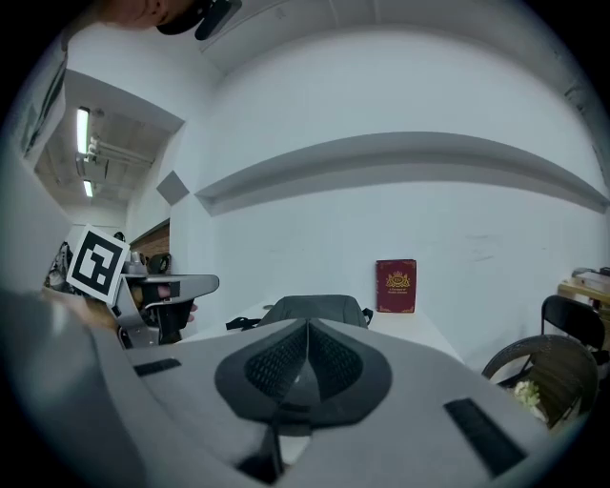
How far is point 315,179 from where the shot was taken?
28.04 inches

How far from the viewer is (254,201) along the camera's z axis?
0.848 metres

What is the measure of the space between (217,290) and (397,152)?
4.685 feet

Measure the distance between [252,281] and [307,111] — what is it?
0.983 metres

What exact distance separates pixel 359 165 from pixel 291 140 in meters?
0.350

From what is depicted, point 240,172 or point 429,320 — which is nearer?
point 429,320

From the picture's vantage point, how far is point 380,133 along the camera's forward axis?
0.451 meters

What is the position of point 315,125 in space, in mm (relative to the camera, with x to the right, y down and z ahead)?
(42, -544, 536)

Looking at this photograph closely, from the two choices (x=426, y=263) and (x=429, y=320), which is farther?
(x=426, y=263)

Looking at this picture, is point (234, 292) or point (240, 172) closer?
point (240, 172)

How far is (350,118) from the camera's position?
19.00 inches

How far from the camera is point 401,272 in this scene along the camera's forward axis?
0.518 m

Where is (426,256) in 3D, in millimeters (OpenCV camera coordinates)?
(530, 48, 528)

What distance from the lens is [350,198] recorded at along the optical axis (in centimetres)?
65.1

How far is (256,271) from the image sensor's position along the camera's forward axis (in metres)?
0.835

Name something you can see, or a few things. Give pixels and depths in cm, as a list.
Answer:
- bag (314, 310): 45.4 cm
- dark red booklet (395, 285): 52.9 cm

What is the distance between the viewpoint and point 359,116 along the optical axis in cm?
46.8

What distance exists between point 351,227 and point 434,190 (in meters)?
0.441
